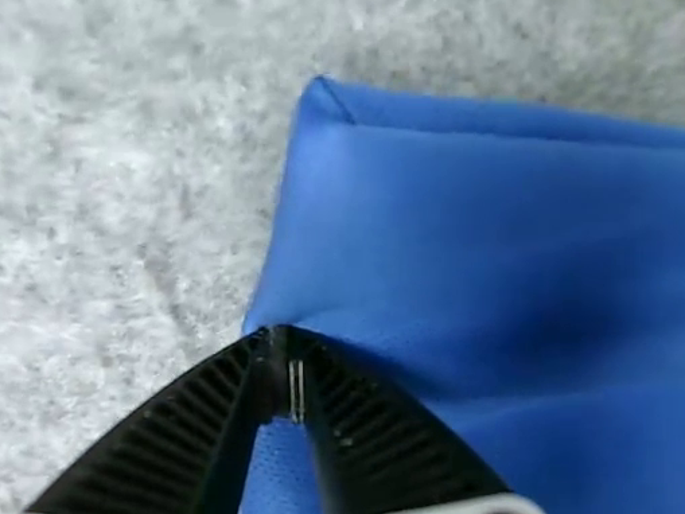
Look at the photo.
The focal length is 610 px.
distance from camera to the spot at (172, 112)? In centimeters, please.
10.3cm
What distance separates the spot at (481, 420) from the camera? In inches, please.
5.1in
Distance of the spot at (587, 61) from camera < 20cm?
yes
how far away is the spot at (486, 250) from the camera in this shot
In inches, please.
4.5in
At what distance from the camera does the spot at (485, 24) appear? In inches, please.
3.9in
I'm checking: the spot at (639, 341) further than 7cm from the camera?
yes
